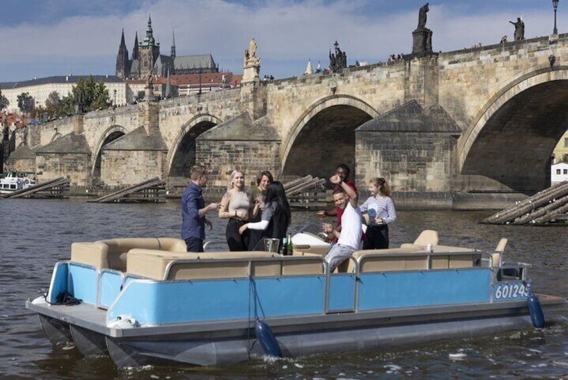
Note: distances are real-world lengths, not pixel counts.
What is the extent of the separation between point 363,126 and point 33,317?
20.3 meters

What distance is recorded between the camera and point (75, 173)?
59812mm

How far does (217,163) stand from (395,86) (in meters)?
10.4

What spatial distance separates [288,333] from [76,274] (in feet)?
6.30

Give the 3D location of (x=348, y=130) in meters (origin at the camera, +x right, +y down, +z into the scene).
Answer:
(2.59, -2.39, 38.50)

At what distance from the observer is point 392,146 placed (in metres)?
28.9

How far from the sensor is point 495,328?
355 inches

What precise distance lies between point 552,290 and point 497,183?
18.5 meters

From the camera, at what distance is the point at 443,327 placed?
28.4 feet

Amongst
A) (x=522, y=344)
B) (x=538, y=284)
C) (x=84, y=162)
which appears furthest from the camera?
(x=84, y=162)

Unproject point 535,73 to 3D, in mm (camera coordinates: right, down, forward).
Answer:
(6747, -3117, 25875)

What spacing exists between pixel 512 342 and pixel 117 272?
368cm

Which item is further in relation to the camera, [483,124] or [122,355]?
[483,124]

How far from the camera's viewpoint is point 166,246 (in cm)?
868

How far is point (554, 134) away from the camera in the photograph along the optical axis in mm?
29312

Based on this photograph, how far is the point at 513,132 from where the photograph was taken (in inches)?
1134

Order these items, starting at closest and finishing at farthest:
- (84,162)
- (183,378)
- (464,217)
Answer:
(183,378), (464,217), (84,162)

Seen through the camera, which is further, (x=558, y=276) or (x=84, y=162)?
(x=84, y=162)

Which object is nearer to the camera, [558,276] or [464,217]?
[558,276]

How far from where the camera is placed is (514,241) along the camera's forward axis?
18.5 meters

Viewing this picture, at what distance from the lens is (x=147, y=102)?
5222cm

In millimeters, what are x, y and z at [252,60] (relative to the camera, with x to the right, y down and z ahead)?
(-1331, -5409, 40250)

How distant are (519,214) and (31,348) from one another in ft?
55.1
